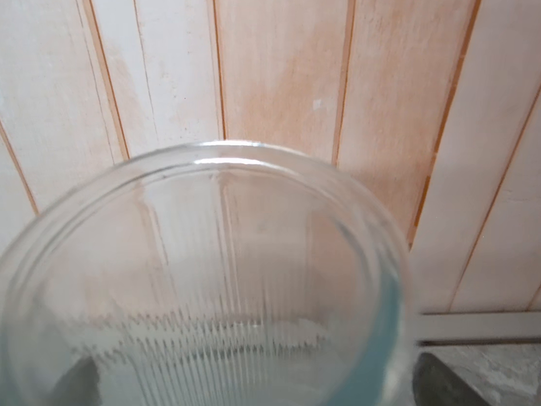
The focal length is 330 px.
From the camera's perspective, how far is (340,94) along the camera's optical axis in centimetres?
19.5

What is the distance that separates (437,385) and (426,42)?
6.43 inches

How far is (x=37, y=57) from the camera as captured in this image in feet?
0.57

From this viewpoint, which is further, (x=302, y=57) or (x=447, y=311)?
(x=447, y=311)

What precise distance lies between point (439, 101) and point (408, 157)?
0.120ft

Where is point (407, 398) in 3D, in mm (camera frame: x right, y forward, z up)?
(90, 229, -121)

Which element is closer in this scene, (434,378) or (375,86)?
(434,378)

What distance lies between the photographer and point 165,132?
7.93 inches

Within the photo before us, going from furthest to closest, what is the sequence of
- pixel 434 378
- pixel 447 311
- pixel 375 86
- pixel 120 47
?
1. pixel 447 311
2. pixel 375 86
3. pixel 120 47
4. pixel 434 378

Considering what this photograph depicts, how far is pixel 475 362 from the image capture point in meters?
0.25

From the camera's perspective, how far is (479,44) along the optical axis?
0.18 meters

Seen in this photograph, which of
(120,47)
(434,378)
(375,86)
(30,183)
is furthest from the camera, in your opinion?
(30,183)

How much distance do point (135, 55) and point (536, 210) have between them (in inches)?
11.38

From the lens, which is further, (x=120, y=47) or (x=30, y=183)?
(x=30, y=183)

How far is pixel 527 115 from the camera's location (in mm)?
209

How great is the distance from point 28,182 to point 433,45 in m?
0.27

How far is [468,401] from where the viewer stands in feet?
0.26

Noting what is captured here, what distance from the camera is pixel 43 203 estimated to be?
22.4 centimetres

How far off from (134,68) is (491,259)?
29.3cm

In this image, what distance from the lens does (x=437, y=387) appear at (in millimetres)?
88

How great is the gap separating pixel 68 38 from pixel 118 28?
2.9 centimetres

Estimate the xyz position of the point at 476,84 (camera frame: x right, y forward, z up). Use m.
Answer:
(0.120, 0.197, 0.066)

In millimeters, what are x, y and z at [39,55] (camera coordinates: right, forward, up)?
(-131, 173, 78)
